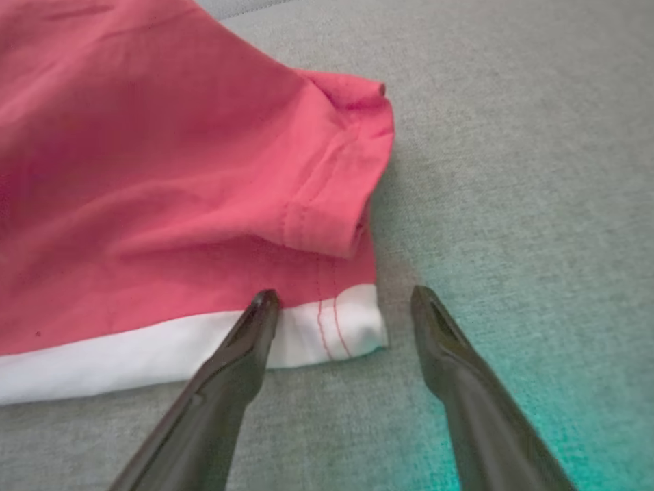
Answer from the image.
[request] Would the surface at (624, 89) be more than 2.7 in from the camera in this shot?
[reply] Yes.
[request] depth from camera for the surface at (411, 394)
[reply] 0.091 m.
